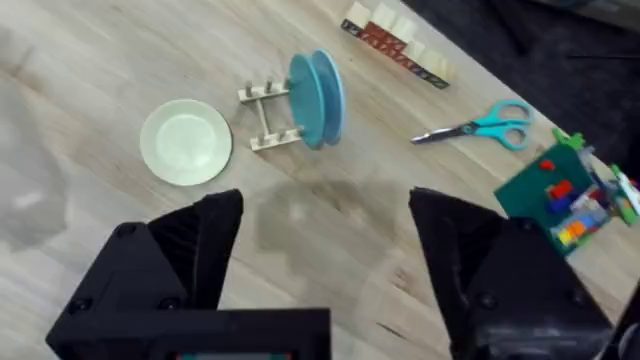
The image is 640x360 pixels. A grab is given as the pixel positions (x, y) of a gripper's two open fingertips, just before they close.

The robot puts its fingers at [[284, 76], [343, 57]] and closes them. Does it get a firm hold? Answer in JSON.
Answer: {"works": true}

